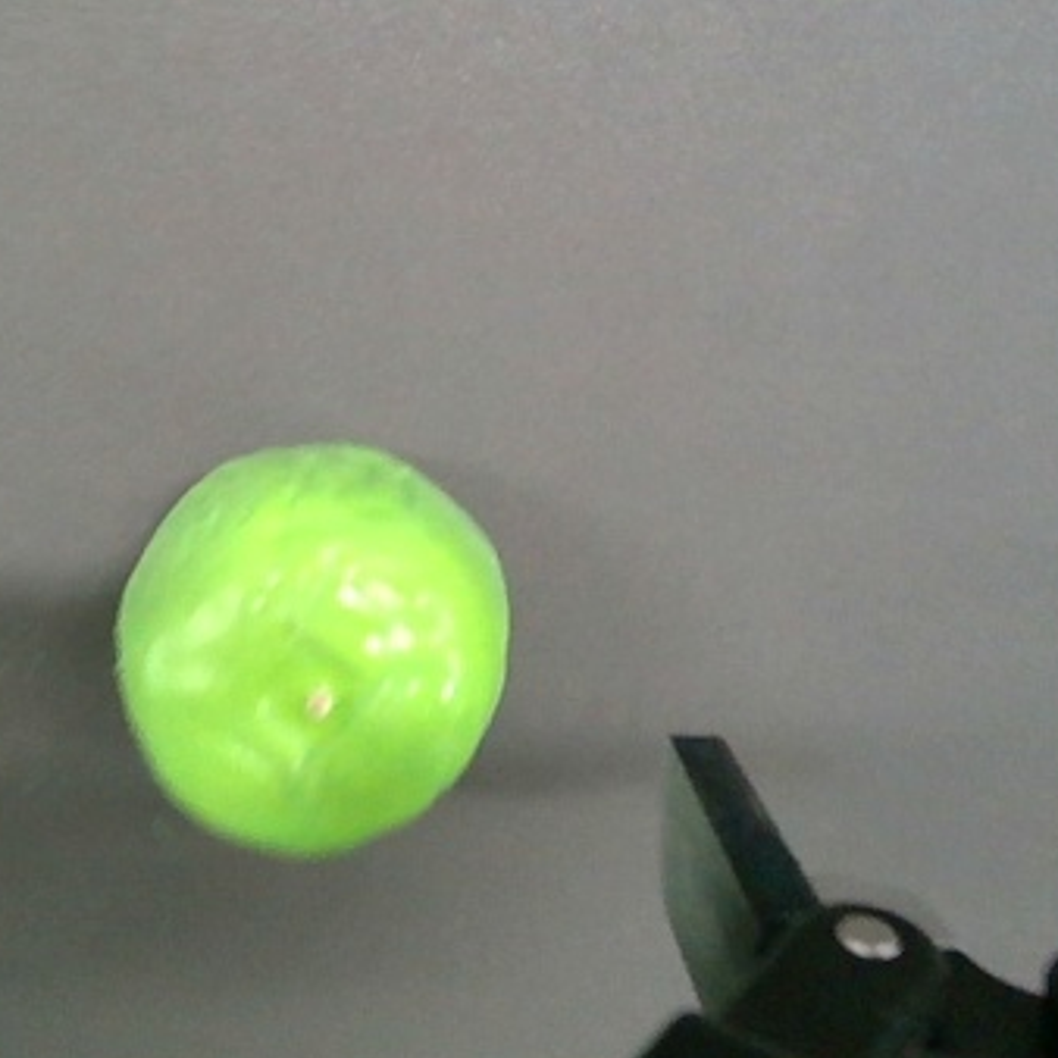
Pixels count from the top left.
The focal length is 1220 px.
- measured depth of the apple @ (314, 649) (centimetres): 20.0
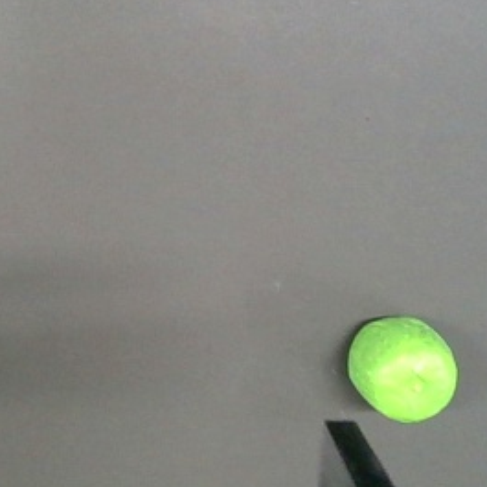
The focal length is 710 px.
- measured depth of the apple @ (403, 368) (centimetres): 50.4
